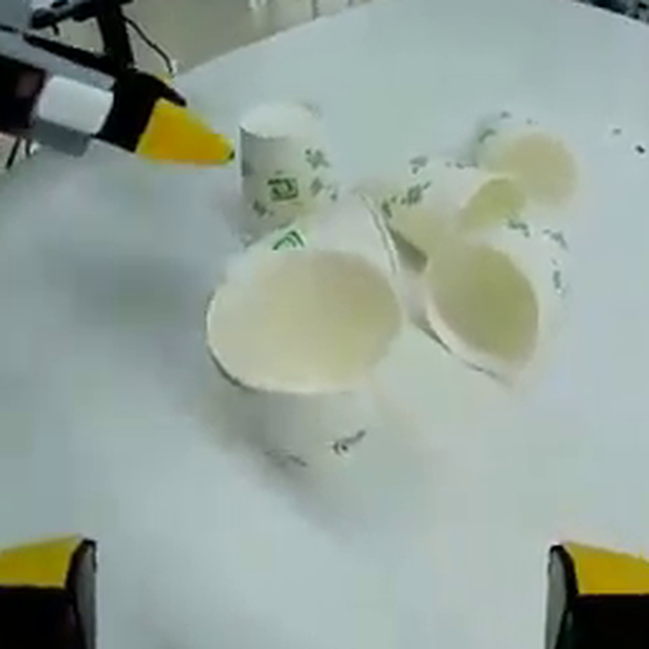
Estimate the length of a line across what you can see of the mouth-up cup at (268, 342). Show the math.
Physical size ≈ 6.3 cm
Opposite edges: (209, 326), (374, 373)
Size in the image = sqrt((374 - 209)^2 + (373 - 326)^2) = 172 px
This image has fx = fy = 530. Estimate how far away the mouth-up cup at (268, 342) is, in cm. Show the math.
Distance = focal length * physical size / size in the image = 530 * 6.3 / 172 = 19.4 cm
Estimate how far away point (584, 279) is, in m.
0.33
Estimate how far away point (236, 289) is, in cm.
21.1
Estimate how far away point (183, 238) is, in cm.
37.8
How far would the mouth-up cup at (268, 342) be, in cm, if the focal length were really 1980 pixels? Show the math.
Distance = focal length * physical size / size in the image = 1980 * 6.3 / 172 = 72.5 cm
